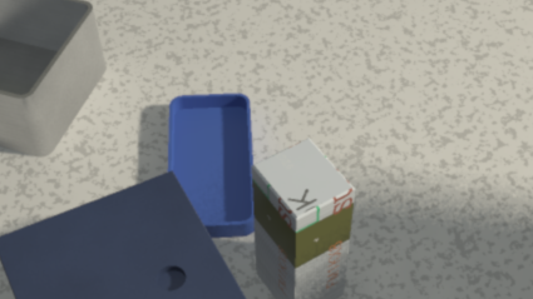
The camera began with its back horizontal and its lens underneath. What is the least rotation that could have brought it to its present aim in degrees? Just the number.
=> 41
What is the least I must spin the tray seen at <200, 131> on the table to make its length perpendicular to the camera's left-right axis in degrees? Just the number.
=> 2
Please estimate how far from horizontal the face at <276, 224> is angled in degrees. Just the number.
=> 90
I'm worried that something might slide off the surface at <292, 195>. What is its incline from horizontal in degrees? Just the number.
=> 0
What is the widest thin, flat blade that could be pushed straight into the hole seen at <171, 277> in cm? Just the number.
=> 1
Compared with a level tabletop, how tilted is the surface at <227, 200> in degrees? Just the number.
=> 0
